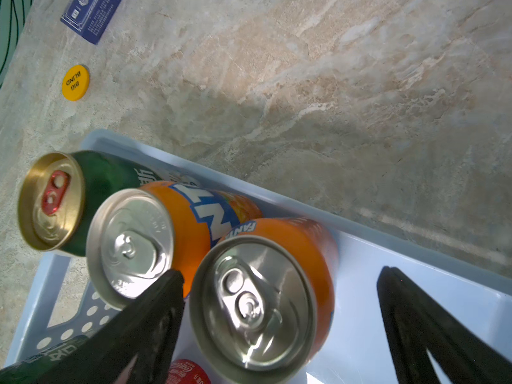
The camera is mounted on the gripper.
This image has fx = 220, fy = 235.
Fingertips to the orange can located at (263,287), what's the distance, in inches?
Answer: 0.7
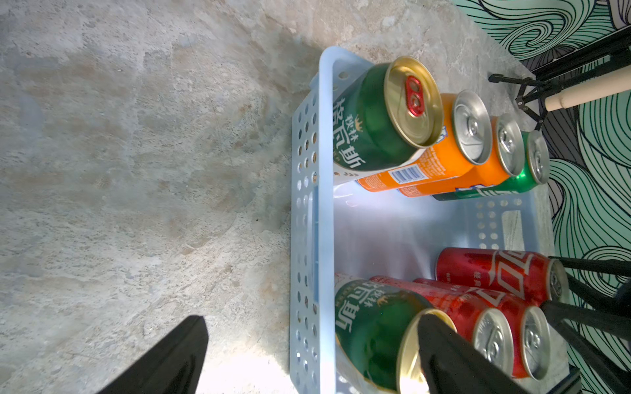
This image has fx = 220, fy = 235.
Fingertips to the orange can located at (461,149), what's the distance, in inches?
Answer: 5.9
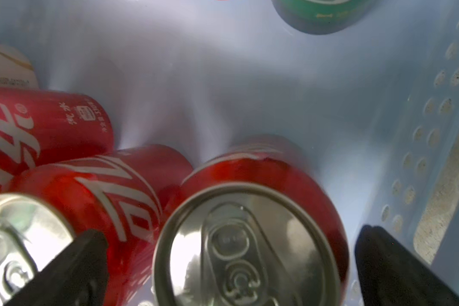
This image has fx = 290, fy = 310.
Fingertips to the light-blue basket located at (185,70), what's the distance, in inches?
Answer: 5.5
